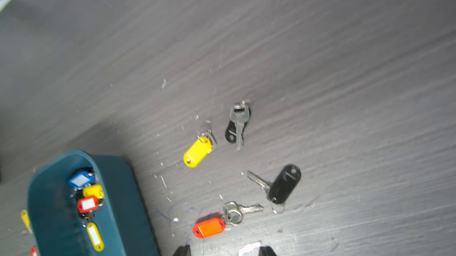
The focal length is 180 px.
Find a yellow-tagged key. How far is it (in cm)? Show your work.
Position in the image: (202, 147)
Endpoints: (185, 163), (212, 136)
Size in pixels = sqrt((212 - 185)^2 + (163 - 136)^2) = 38 px
Physical size: about 5.5 cm
Distance from the camera = focal length * physical size / size in pixels = 180 * 5.5 / 38 = 26.1 cm
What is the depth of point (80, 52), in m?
0.331
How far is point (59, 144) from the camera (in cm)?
36.3
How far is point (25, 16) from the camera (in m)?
0.382
